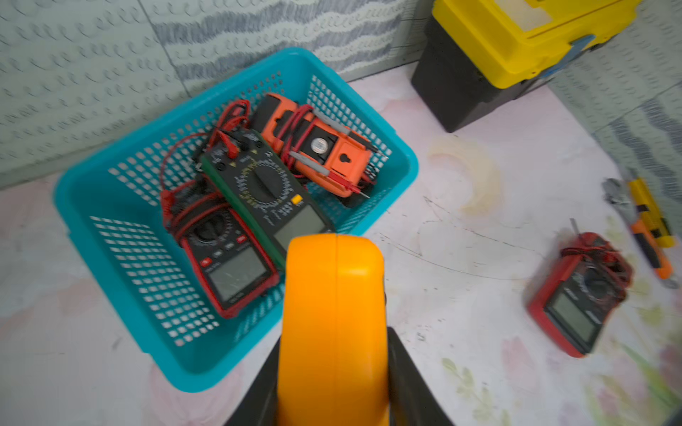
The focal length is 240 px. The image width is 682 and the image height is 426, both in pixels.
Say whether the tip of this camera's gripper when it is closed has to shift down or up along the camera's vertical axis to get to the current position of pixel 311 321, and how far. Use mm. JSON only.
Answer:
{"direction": "up", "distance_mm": 19}

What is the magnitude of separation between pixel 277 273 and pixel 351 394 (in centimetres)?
25.0

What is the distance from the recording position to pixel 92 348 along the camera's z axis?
0.29 metres

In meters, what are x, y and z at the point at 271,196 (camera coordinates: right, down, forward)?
(-0.078, -0.013, 0.288)

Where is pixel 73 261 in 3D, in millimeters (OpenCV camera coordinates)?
(-349, 67, 317)

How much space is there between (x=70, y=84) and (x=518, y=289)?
70.1 cm

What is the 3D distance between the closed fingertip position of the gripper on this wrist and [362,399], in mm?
29

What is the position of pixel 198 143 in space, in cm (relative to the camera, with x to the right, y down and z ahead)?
(-19.1, -8.3, 33.1)

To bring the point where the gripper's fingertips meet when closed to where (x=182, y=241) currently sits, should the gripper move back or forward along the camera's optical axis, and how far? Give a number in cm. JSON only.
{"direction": "forward", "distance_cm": 19.5}

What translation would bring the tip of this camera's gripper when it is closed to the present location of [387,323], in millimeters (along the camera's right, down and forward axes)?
(74, 107, 252)

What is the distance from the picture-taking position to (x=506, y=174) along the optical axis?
0.47m

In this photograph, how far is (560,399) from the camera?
0.34m

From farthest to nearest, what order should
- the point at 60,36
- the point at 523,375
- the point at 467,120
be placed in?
the point at 467,120, the point at 523,375, the point at 60,36

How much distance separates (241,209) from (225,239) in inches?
2.25

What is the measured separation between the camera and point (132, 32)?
292mm

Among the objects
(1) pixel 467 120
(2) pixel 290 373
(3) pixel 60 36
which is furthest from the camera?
(1) pixel 467 120

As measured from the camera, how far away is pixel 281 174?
30.2 centimetres

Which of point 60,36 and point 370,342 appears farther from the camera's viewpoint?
point 60,36

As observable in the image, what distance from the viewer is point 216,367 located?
0.21 meters

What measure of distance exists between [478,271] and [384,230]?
0.545 ft

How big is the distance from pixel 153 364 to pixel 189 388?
0.13 m

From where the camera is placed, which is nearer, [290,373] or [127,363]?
[290,373]

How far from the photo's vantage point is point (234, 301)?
0.28 meters

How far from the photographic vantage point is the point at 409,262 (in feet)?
1.25

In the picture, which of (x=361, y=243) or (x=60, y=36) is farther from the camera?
(x=60, y=36)

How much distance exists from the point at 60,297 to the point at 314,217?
33.4 centimetres

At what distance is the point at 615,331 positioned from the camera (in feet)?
1.28
